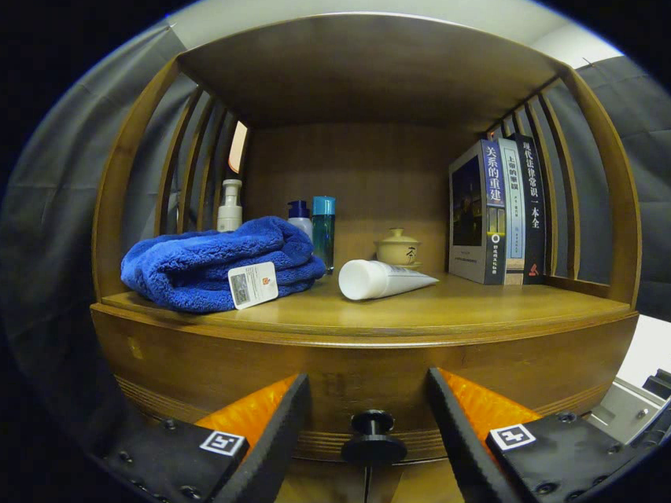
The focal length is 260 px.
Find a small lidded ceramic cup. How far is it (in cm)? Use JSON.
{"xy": [397, 247], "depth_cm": 43.5}
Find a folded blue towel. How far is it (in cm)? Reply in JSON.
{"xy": [211, 265], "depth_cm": 18.1}
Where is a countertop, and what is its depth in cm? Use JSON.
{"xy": [486, 304], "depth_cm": 22.6}
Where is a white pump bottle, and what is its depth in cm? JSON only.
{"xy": [230, 206], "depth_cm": 39.9}
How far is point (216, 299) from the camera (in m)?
0.18
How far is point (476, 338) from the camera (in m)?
0.16
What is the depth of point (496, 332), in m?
0.16
